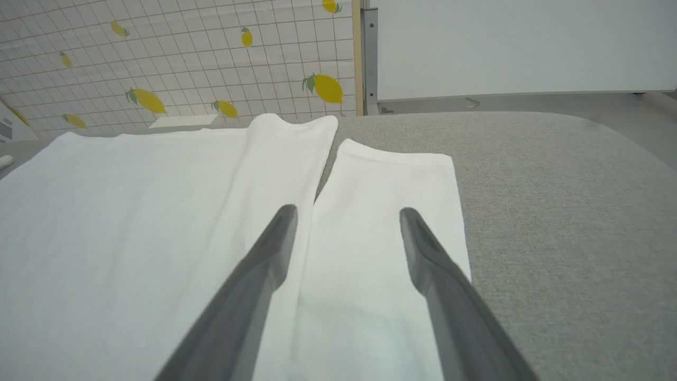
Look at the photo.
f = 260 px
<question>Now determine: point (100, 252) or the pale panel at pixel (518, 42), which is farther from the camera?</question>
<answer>The pale panel at pixel (518, 42) is further away.</answer>
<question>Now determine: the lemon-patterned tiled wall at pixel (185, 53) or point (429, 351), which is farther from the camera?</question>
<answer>The lemon-patterned tiled wall at pixel (185, 53) is further away.</answer>
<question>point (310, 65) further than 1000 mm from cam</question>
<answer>no</answer>
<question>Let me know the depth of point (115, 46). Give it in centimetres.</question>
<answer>That's 73.3 cm.</answer>
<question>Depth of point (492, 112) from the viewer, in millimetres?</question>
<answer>I'd say 318 mm.</answer>
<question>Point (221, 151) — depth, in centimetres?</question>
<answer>Depth: 27.5 cm.</answer>
